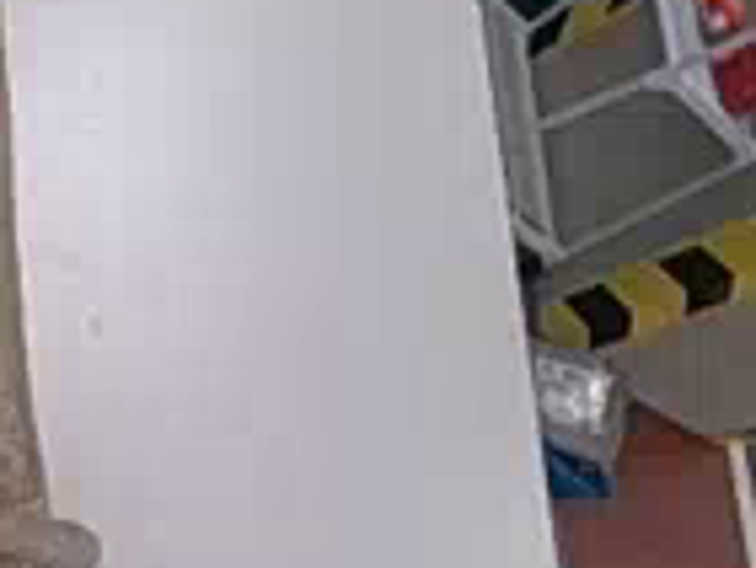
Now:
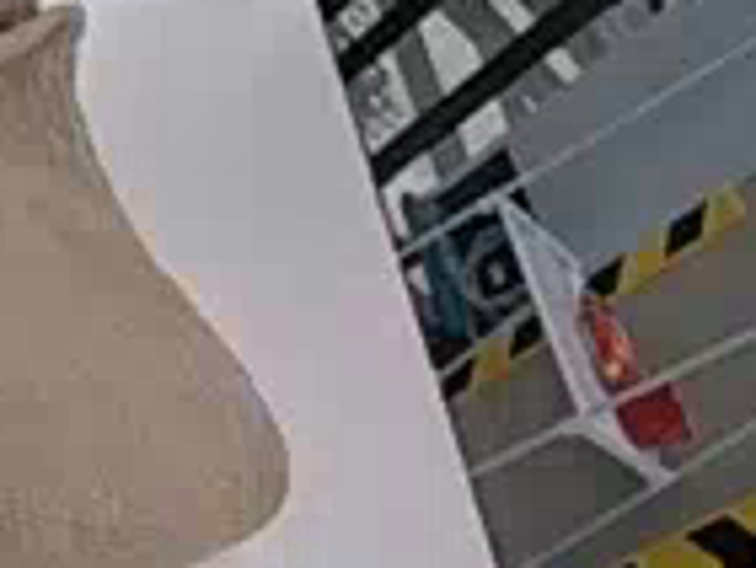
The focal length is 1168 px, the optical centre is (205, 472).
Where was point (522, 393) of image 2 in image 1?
[614, 48]
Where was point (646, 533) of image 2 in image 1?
[722, 211]
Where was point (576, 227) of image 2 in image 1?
out of view
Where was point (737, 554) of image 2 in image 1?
out of view
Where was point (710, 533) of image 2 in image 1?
out of view
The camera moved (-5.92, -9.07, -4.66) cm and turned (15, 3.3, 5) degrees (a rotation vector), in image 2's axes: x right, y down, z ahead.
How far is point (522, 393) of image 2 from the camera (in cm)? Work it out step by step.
Match in image 1: (614, 48)
Lens distortion: small
With the camera's turn undone = (614, 48) rotated by (-15, -3.3, -5) degrees = (495, 347)
Disparity in y = 347 - 393 = -46 px
Pixels from centre = 347 - 472 = -125 px
Depth = (focal length * move down - pixels from centre * move ahead) / disparity = (1168 * (-9.07) - (-125) * (-4.66)) / (-46) = (-10593.76 - 582.5) / (-46) = -11176.26 / (-46) = 243.0 cm
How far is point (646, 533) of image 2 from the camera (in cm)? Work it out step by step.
Match in image 1: (722, 211)
Lens distortion: small
With the camera's turn undone = (722, 211) rotated by (-15, -3.3, -5) degrees = (620, 484)
Disparity in y = 484 - 533 = -49 px
Pixels from centre = 484 - 472 = 12 px
Depth = (focal length * move down - pixels from centre * move ahead) / disparity = (1168 * (-9.07) - 12 * (-4.66)) / (-49) = (-10593.76 - (-55.92)) / (-49) = -10537.84 / (-49) = 215.1 cm
